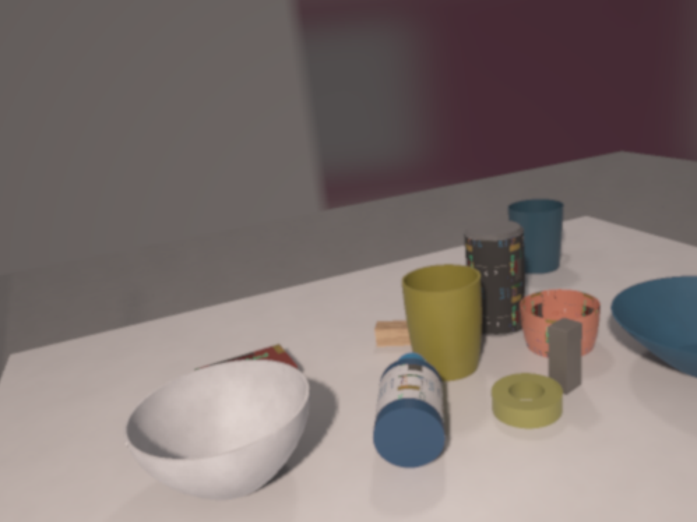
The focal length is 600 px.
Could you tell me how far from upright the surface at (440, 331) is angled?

About 3°.

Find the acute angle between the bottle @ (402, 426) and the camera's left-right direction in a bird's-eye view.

About 83°.

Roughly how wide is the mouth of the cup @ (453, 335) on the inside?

About 74mm.

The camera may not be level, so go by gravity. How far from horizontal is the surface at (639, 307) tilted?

About 45°.

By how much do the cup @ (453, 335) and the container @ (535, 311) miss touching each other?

About 49mm.

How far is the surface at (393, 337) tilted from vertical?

About 0°.

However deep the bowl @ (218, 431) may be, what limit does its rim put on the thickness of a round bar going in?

About 139mm.

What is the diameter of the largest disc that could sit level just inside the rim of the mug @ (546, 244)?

About 76mm.

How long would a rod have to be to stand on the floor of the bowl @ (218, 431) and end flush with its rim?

About 67mm.

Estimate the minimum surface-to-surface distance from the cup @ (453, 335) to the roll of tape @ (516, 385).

About 46mm.

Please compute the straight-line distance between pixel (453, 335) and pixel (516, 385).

About 76mm.

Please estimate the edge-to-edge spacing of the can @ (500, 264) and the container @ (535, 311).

About 8mm.

